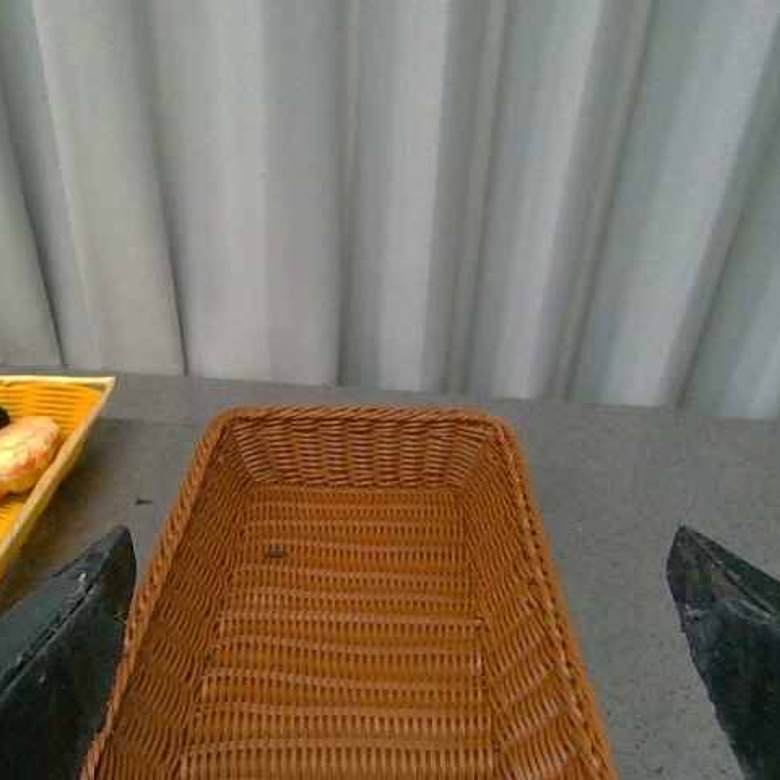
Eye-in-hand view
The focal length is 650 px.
In the tool frame, the up-or-down offset from the tool line to the brown basket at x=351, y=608 is 26.1 centimetres down.
Looking down the gripper's axis, the fingertips are behind the brown basket by 22.1 centimetres.
